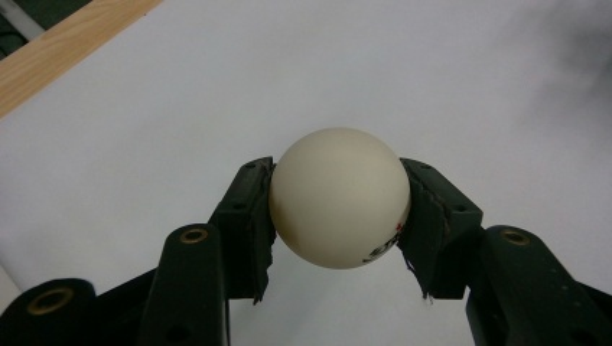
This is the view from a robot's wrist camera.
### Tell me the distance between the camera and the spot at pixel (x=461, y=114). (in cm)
25.4 cm

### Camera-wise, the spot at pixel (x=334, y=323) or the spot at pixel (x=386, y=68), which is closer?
the spot at pixel (x=334, y=323)

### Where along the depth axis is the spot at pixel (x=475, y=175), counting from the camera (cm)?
23.3 cm

